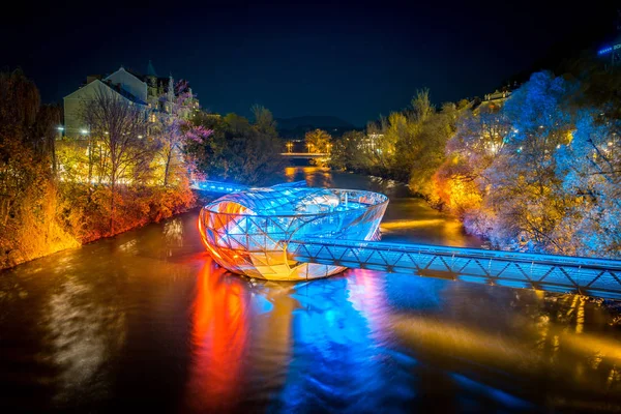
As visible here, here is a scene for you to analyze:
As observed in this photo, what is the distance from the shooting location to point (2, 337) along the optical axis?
14.7 metres

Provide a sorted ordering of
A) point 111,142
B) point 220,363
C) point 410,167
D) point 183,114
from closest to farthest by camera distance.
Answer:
point 220,363 → point 111,142 → point 183,114 → point 410,167

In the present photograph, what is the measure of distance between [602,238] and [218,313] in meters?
14.9

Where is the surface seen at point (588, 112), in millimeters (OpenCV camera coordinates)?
(11350, -3868, 17094)

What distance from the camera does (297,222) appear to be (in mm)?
19016

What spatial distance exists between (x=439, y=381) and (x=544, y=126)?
1601cm

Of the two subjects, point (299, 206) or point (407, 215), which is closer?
point (299, 206)

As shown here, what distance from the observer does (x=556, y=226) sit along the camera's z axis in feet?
62.1

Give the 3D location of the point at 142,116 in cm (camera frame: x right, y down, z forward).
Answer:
(-1656, -892, 4122)

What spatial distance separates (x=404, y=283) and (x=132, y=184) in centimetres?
2443

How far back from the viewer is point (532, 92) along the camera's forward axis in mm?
22625

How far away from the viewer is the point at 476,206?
3244 cm

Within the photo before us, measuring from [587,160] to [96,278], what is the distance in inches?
907

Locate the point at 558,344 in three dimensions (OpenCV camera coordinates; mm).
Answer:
(8283, 4582, 13984)

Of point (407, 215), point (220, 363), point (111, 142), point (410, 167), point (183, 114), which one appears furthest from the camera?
point (410, 167)

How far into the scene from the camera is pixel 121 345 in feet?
46.8

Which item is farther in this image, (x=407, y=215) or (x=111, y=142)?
(x=407, y=215)

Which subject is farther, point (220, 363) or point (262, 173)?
point (262, 173)

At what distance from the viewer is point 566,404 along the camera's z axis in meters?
10.8

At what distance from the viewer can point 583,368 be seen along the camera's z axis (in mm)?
12383

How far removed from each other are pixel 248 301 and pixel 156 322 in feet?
12.3

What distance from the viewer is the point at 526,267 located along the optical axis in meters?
14.7

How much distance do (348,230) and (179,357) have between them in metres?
9.92
